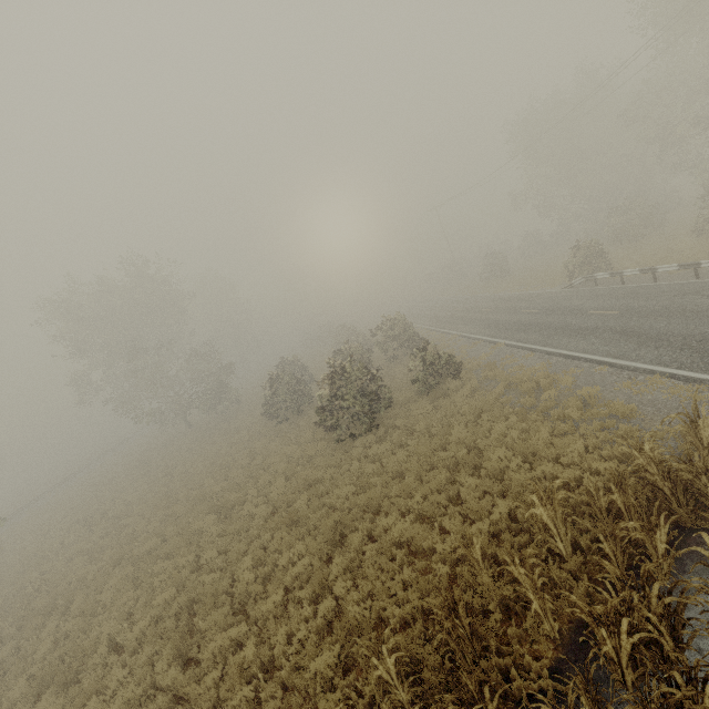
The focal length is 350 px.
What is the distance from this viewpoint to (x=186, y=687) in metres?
7.84

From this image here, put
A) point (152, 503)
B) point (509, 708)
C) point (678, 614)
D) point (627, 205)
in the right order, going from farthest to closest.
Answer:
point (627, 205) > point (152, 503) > point (509, 708) > point (678, 614)

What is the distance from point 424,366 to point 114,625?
1478 cm

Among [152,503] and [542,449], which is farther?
[152,503]

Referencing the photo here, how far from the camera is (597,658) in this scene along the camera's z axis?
17.8 ft

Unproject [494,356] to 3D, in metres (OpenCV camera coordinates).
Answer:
(7.44, 0.09, 18.83)

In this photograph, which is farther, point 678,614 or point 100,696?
point 100,696

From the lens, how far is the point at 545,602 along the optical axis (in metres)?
5.62

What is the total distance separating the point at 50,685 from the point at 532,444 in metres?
15.2

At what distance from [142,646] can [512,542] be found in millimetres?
10633

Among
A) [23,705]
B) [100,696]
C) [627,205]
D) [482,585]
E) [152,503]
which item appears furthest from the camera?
[627,205]

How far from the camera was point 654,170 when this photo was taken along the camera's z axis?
3341 centimetres

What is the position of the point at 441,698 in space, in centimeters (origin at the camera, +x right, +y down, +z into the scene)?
(139, 549, 566)

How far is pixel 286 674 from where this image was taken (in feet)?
23.4

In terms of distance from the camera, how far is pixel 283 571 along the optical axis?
32.8ft

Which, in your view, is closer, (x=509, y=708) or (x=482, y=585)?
(x=509, y=708)

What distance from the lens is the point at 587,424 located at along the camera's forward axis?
1030 cm

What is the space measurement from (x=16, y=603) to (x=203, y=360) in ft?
70.5

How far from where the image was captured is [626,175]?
34.4m

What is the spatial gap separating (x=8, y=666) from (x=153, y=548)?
4.87 metres
